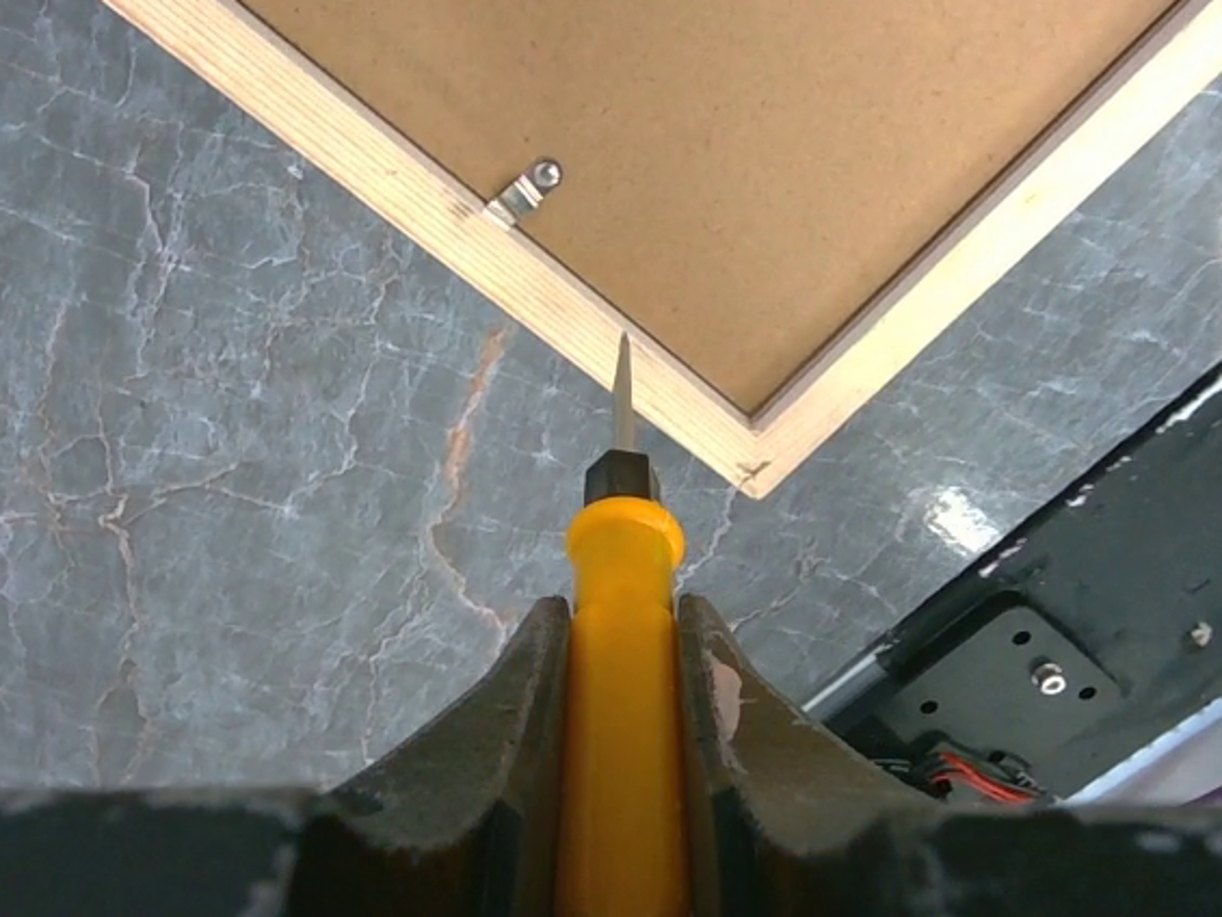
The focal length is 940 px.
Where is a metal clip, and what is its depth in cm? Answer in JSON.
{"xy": [511, 206], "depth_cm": 22.4}
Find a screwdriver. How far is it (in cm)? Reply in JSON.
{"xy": [619, 892], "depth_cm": 9.4}
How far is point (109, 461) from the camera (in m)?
0.267
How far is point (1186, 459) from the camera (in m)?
0.289
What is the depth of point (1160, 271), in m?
0.257
